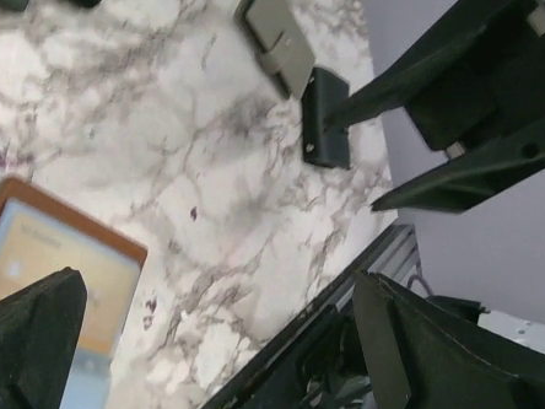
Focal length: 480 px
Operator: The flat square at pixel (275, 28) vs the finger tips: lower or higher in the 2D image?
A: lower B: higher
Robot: B
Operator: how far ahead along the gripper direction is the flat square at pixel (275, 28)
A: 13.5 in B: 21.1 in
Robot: A
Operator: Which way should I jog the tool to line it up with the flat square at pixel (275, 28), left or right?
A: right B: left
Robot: A
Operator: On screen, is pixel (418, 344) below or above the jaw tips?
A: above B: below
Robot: B
